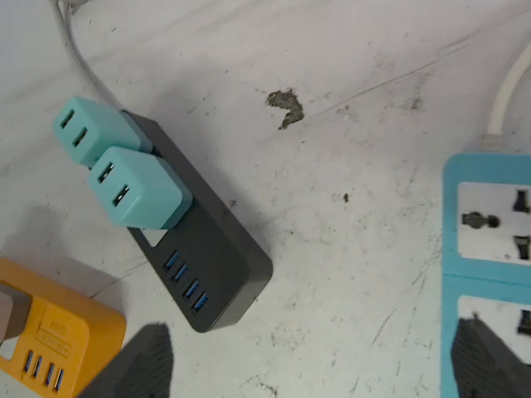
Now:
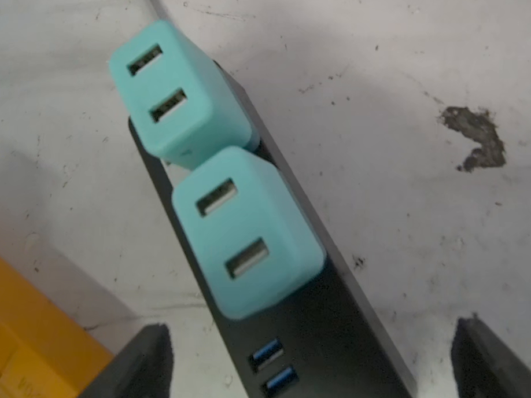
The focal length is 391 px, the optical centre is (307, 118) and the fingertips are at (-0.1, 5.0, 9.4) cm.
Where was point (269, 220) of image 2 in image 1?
[128, 174]
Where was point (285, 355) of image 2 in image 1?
[181, 256]
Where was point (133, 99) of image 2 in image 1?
[65, 141]
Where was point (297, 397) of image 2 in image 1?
[189, 277]
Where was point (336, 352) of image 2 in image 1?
[203, 243]
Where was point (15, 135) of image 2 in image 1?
[33, 196]
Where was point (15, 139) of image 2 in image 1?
[33, 199]
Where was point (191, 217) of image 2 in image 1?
[96, 186]
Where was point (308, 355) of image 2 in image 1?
[191, 251]
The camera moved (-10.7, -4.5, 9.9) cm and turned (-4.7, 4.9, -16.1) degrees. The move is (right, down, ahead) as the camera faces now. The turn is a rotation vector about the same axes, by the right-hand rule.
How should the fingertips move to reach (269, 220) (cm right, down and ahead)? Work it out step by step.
In image 1: (128, 174)
Lens distortion: small
Without the rotation = (128, 174) rotated by (4.7, -4.9, 16.1) degrees = (82, 85)
Shift in x = 82 - 269 = -187 px
Pixels from centre = 82 - 307 = -225 px
Depth = (focal length * move right - pixels from centre * move ahead) / shift = (391 * (-10.7) - (-225) * 9.9) / (-187) = (-4183.7 - (-2227.5)) / (-187) = -1956.2 / (-187) = 10.5 cm
Right of the camera ≈ -1.0 cm
Down from the camera ≈ 2.5 cm
From the fingertips = (right, down, depth) - fingertips = (-1.0, 2.5, 10.5) - (-0.1, 5.0, 9.4) = (-0.9, -2.5, 1.1) cm
Between the fingers? no
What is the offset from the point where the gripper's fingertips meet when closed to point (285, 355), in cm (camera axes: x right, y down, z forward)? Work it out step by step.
In image 1: (181, 256)
Lens distortion: small
Without the rotation = (181, 256) rotated by (4.7, -4.9, 16.1) degrees = (117, 180)
Shift in y = 180 - 355 = -175 px
Pixels from centre = 180 - 118 = 62 px
Depth = (focal length * move down - pixels from centre * move ahead) / shift = (391 * (-4.5) - 62 * 9.9) / (-175) = (-1759.5 - 613.8) / (-175) = -2373.3 / (-175) = 13.6 cm
Right of the camera ≈ -0.7 cm
Down from the camera ≈ 7.8 cm
From the fingertips = (right, down, depth) - fingertips = (-0.7, 7.8, 13.6) - (-0.1, 5.0, 9.4) = (-0.6, 2.8, 4.2) cm
Between the fingers? no
